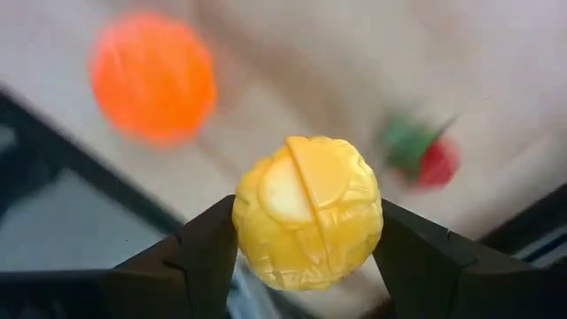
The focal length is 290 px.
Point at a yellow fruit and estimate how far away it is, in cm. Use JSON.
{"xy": [308, 213], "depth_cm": 7.8}
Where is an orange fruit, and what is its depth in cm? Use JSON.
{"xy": [152, 75], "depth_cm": 11.8}
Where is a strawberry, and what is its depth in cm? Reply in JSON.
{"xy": [429, 155], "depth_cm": 14.0}
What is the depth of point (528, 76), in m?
0.149
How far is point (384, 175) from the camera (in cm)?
17.0
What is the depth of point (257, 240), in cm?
8.1
